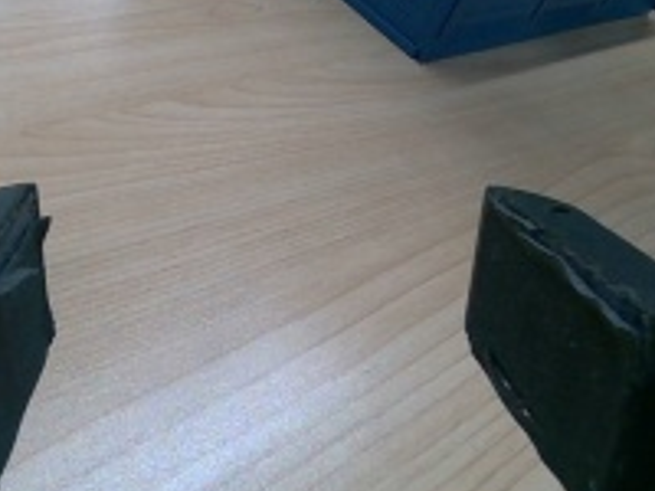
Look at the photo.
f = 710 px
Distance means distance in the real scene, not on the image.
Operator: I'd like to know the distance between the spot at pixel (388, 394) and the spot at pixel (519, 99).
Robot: ~20.9 centimetres
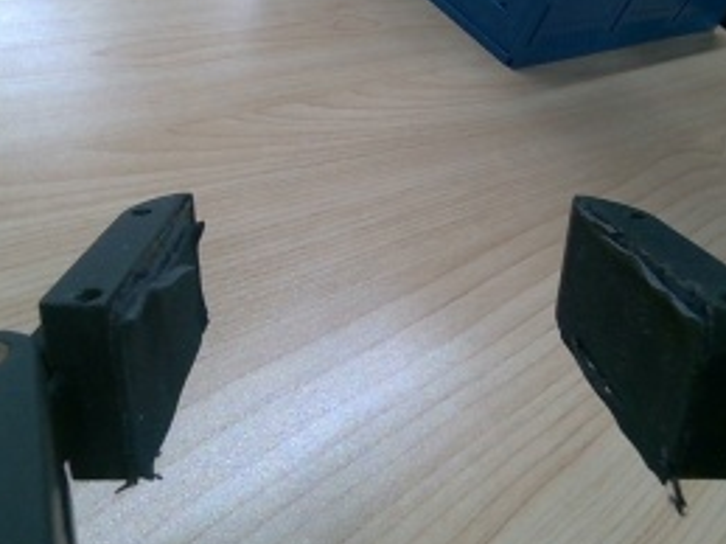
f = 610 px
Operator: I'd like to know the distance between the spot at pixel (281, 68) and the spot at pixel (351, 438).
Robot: ~17.8 centimetres
